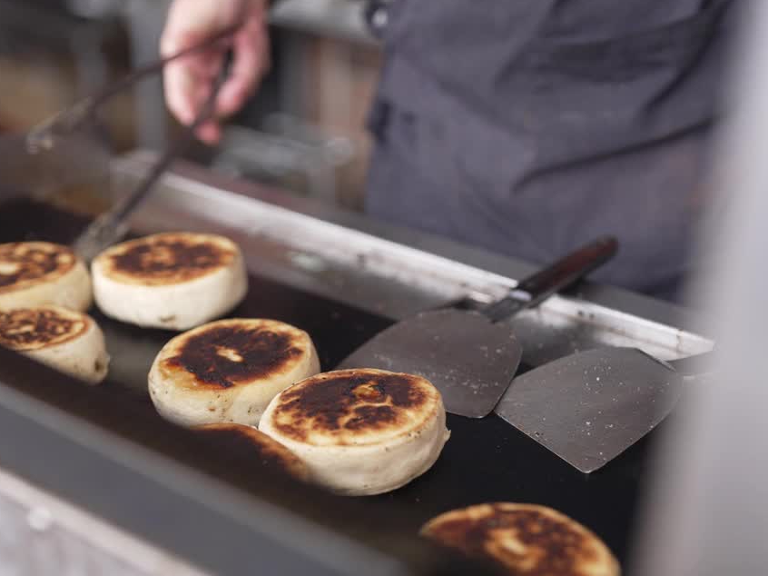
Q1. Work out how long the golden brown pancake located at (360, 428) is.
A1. 0.093 meters.

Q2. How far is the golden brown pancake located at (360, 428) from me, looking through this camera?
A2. 0.768 meters.

